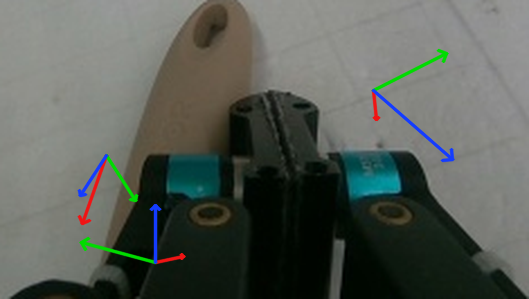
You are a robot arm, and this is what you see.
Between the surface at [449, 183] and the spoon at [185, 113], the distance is 5.8 centimeters.
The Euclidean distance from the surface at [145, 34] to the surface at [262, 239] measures 7.7 centimeters.
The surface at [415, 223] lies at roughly 6.7 centimeters from the camera.
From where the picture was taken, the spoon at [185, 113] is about 9.1 centimeters away.
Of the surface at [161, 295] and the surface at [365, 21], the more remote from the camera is the surface at [365, 21].
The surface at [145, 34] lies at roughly 12.8 centimeters from the camera.
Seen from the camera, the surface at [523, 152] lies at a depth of 10.9 centimeters.
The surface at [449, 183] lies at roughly 10.8 centimeters from the camera.
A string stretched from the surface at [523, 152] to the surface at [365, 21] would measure 4.6 centimeters.
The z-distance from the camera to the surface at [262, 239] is 7.4 centimeters.
